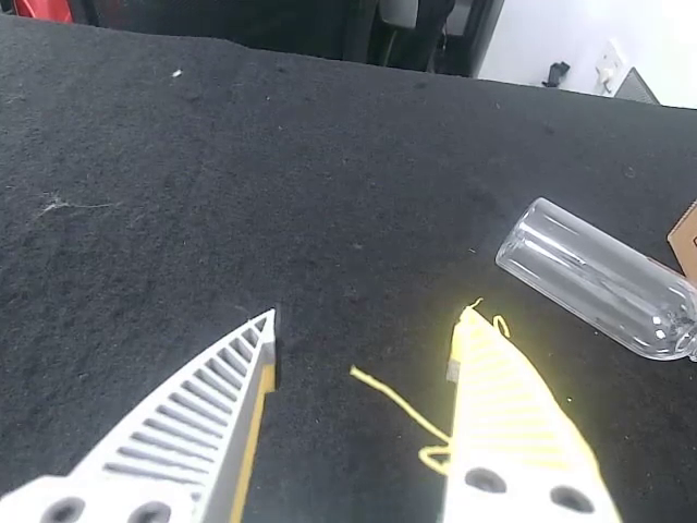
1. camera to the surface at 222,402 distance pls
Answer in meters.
0.09 m
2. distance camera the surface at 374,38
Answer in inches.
34 in
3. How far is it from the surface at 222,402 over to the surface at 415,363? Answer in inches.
6 in
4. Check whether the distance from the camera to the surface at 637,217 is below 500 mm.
yep
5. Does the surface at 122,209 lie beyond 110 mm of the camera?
yep
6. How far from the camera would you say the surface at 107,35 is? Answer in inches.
15 in
